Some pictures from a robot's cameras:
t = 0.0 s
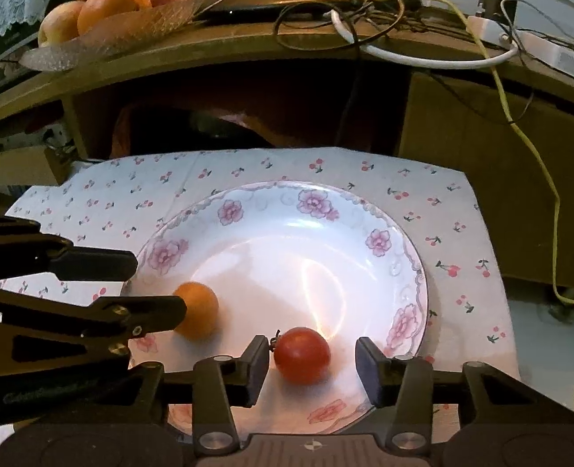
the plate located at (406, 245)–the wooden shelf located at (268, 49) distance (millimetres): 199
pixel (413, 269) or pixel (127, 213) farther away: pixel (127, 213)
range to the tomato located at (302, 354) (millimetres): 148
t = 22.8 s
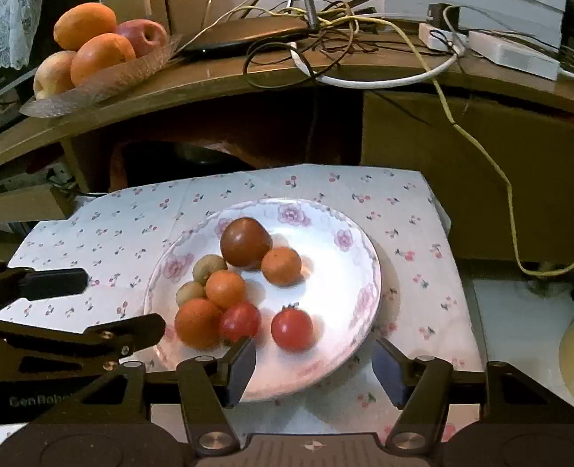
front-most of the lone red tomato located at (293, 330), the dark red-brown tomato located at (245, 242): lone red tomato
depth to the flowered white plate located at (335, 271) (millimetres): 254
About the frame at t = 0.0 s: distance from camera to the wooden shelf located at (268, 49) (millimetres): 253
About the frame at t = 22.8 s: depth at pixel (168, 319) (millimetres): 236
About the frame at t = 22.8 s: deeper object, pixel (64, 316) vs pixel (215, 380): pixel (64, 316)
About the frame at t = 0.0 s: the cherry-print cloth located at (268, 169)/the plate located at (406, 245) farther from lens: cherry-print cloth
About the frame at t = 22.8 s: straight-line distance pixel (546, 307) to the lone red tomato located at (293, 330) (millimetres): 573
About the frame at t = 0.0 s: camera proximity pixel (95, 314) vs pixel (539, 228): pixel (95, 314)
